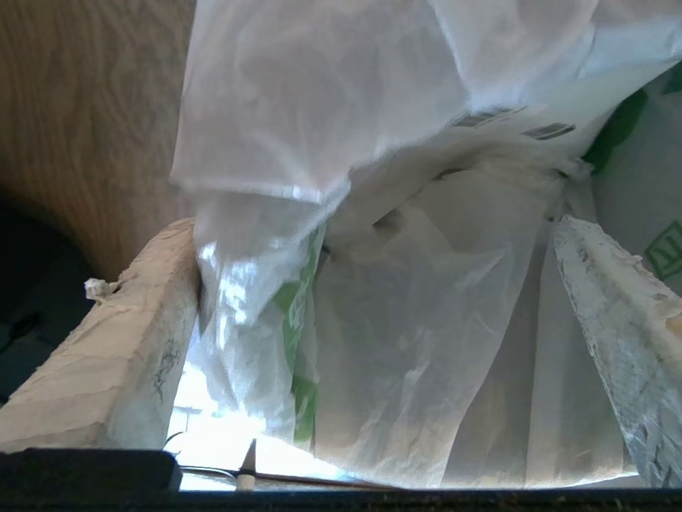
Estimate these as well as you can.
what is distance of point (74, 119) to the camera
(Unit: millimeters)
around 429 millimeters
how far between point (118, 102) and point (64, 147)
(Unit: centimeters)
around 8.3 centimeters
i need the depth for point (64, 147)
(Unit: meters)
around 0.449 meters
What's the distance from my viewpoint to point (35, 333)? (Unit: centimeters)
around 36.9 centimeters
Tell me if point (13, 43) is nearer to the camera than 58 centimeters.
yes
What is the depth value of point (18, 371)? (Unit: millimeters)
around 361 millimeters
